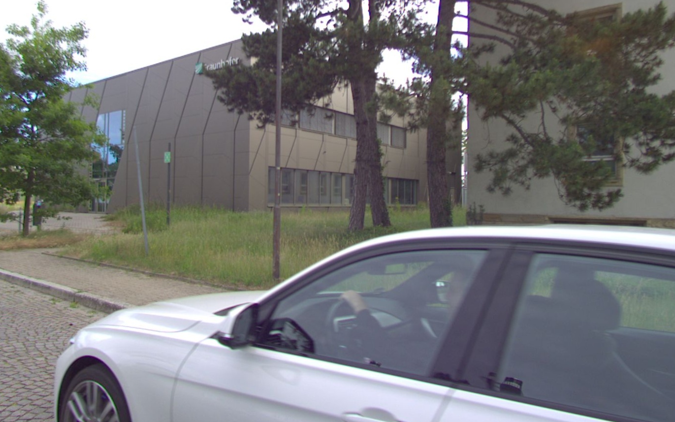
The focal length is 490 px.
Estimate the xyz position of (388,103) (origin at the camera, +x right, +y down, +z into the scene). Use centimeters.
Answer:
(93, -194, 912)

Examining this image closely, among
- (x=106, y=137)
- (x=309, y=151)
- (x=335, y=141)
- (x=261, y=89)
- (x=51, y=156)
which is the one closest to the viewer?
(x=261, y=89)

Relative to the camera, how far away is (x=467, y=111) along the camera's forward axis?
9.74 meters

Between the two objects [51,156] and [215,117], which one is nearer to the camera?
[51,156]

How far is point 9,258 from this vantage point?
10.9 metres

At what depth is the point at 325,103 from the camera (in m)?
11.4

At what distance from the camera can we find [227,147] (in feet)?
88.5

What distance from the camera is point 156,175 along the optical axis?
3093 centimetres

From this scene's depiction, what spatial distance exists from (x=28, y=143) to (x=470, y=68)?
13055 mm

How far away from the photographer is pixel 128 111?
3296cm

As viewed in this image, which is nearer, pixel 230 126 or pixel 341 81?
pixel 341 81

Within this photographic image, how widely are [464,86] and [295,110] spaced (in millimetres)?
3951

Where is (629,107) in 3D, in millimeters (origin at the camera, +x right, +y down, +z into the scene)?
(6382, -2248, 11424)

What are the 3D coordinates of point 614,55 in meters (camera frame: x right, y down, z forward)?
(5.94, -3.28, 11.13)

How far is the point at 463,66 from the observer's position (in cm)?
951

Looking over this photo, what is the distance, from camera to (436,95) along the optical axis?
9037 mm

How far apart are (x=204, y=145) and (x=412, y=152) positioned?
1947 centimetres

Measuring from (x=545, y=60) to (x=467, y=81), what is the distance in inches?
86.5

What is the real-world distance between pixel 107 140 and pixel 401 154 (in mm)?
28356

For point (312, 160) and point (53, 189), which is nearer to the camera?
point (53, 189)

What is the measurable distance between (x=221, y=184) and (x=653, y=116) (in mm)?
20721

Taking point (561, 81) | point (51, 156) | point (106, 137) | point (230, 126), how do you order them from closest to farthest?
1. point (561, 81)
2. point (106, 137)
3. point (51, 156)
4. point (230, 126)

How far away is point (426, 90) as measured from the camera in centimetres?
948
